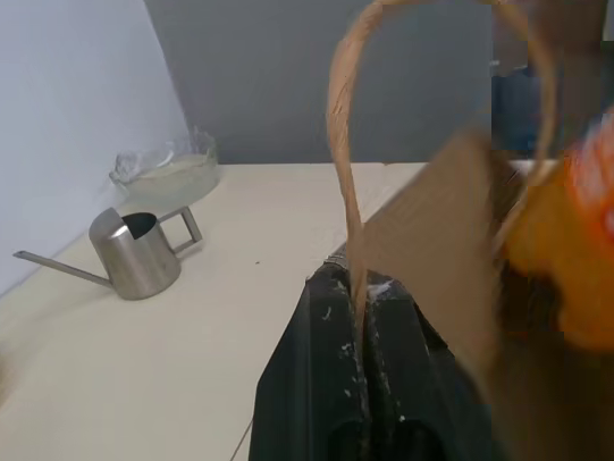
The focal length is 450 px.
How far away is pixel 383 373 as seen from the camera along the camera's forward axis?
62mm

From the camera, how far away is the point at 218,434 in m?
0.32

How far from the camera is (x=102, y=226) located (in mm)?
458

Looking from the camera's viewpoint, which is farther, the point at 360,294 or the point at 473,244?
the point at 473,244

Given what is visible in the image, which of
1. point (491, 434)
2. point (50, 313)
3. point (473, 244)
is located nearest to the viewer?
point (491, 434)

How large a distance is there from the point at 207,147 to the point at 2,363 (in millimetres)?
419

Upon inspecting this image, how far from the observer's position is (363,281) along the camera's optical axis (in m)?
0.08

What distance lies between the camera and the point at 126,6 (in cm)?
71.9

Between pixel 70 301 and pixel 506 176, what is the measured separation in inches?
19.09

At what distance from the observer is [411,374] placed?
6.2 cm

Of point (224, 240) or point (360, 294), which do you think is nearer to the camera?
point (360, 294)

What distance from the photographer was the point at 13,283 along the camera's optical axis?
1.852ft

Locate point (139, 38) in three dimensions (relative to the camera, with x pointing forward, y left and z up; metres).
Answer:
(0.740, 0.277, 0.317)

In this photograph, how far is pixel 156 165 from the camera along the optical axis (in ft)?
2.41

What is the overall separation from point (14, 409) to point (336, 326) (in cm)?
42.4

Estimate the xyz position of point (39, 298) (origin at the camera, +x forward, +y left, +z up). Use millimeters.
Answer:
(528, 320, -81)

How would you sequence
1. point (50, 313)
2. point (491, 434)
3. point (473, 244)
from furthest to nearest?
point (50, 313) > point (473, 244) > point (491, 434)

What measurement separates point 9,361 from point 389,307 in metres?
0.48

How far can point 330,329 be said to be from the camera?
7.0 centimetres

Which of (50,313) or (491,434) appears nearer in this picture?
(491,434)

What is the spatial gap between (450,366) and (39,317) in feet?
1.77

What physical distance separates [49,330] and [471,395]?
0.51 meters

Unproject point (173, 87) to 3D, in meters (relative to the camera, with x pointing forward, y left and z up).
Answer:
(0.809, 0.241, 0.256)
